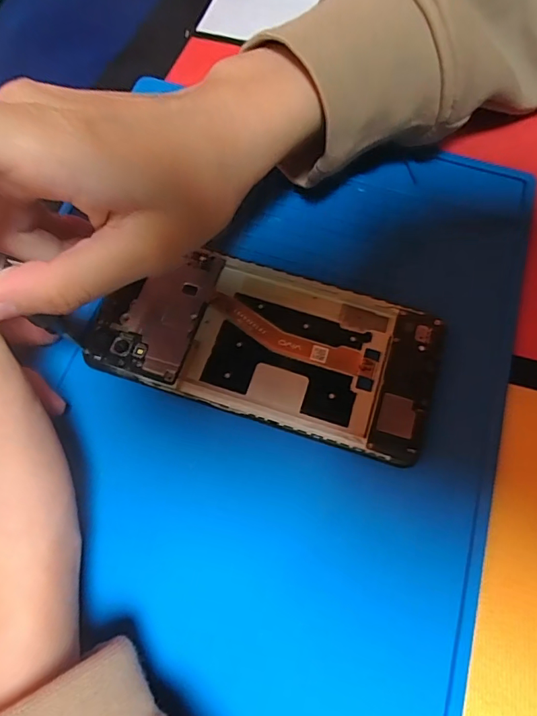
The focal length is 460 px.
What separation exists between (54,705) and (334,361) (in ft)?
0.484

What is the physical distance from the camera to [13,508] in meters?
0.137

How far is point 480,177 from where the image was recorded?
24.5cm

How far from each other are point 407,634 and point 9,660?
5.16 inches

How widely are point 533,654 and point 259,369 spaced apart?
0.488 ft

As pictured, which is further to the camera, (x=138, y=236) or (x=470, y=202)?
(x=470, y=202)

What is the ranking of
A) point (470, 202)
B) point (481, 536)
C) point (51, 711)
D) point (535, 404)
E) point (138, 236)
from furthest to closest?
point (470, 202) > point (535, 404) > point (481, 536) > point (138, 236) > point (51, 711)

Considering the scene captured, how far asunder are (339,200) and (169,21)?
17.6cm

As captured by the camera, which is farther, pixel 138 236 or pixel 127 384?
pixel 127 384

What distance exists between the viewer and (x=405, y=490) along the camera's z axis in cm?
18.8

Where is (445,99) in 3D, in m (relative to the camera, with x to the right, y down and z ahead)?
(0.080, -0.117, 0.205)

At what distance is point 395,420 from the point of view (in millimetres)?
189

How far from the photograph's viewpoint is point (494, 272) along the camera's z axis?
8.66 inches

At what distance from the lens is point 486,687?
166mm

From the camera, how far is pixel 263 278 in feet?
0.712

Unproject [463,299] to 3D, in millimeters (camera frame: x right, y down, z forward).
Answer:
(91, -28, 212)

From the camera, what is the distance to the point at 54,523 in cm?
14.4

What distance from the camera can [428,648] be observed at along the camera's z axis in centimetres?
16.7

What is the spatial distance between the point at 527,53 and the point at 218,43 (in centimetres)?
17.4

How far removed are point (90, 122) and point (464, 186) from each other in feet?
0.642

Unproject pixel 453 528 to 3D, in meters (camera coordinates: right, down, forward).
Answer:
(0.073, 0.068, 0.182)

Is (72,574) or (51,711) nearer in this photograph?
(51,711)

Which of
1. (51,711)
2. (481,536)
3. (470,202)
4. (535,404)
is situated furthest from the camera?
(470,202)
